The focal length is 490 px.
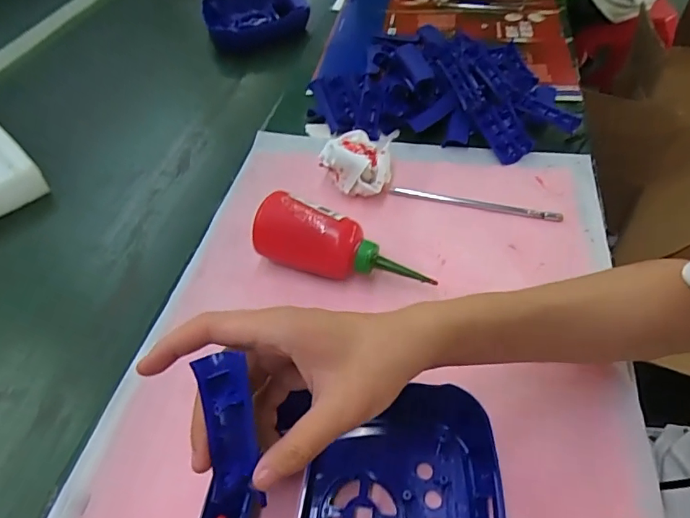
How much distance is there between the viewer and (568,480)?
0.34m

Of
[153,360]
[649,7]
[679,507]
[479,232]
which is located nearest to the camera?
[153,360]

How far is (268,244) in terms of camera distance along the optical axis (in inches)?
18.02

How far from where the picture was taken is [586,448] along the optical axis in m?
0.36

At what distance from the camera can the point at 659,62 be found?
40.42 inches

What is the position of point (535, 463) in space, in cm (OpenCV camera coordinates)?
(13.5, 14.5, 35.0)

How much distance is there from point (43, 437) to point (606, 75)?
1797 mm

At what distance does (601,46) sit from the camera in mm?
1503

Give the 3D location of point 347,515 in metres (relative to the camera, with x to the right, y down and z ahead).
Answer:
(0.002, 0.167, 0.322)

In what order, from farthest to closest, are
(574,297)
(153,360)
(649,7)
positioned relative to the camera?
1. (649,7)
2. (574,297)
3. (153,360)

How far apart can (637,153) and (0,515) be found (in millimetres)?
1295

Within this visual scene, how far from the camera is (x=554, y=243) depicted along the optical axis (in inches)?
18.90

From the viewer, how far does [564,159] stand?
56.3 centimetres

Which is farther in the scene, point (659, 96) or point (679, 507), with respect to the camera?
point (659, 96)

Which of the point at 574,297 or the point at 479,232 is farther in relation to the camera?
the point at 479,232

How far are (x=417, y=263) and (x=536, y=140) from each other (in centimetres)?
23.8

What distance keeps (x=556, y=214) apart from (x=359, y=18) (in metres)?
0.54

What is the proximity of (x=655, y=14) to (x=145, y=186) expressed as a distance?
1512mm

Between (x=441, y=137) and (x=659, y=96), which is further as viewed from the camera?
(x=659, y=96)

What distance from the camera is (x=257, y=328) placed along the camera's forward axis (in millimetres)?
254

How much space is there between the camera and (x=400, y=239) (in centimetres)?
48.8

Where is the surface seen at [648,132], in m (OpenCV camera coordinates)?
(0.688, -0.288, 1.105)

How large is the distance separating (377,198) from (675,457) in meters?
0.35
